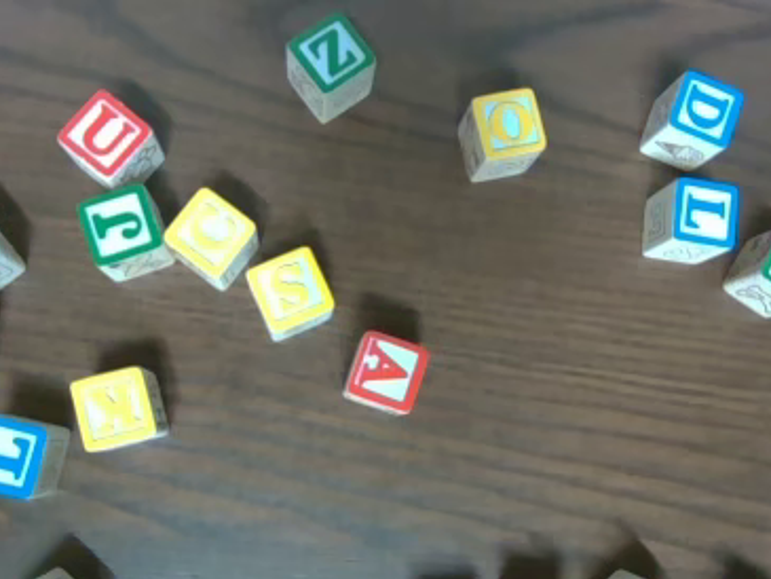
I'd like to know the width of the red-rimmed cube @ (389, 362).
approx. 30 mm
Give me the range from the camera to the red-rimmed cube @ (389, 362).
approx. 296 mm
